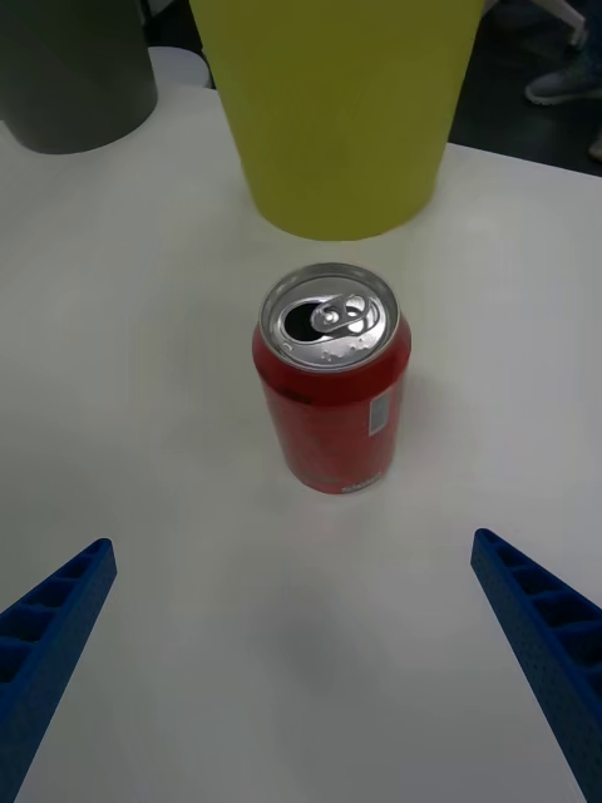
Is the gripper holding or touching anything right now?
No, the gripper's fingers are open and aren't touching any object.

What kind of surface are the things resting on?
A smooth white tabletop

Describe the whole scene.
An opened red drink can with a silver top stands on a white table, with a large yellow container behind it and a dark gray one at the upper left. Two blue ribbed gripper fingers reach in from the lower left and right edges. Beyond the table the floor is dark, and part of a person's shoe shows at the upper right.

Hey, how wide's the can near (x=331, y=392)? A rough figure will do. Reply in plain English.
About 55 mm, judging by the image.

